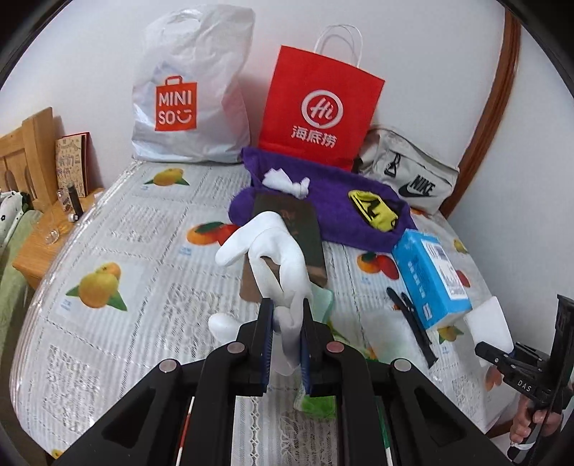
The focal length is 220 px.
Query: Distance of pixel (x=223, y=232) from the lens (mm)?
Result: 291 millimetres
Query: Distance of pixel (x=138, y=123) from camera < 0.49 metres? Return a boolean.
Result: true
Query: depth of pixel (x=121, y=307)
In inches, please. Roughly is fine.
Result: 7 inches
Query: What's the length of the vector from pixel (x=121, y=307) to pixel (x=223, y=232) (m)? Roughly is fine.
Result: 0.17 metres
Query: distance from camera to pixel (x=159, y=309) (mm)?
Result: 194 millimetres
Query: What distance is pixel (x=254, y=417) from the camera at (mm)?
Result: 149 millimetres
